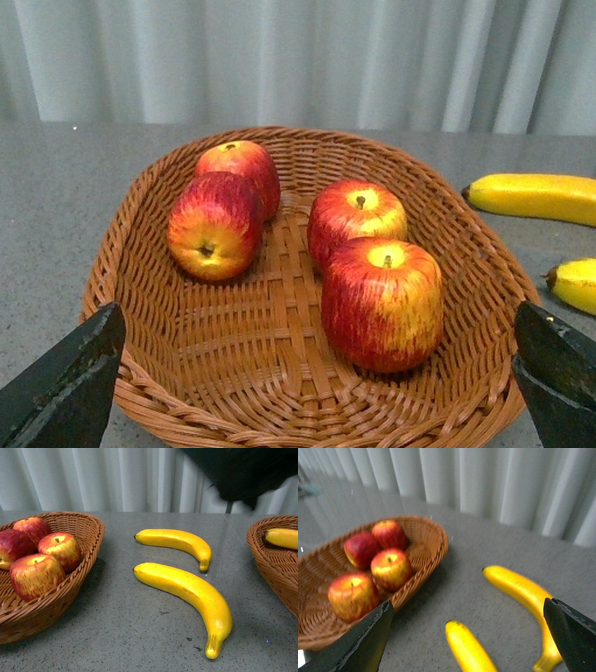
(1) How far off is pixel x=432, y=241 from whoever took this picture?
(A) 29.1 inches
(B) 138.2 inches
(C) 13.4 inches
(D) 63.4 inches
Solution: C
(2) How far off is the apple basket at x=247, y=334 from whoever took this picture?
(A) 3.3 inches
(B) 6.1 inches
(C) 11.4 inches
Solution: C
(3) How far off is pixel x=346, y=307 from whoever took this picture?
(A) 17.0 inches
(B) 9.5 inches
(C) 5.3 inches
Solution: B
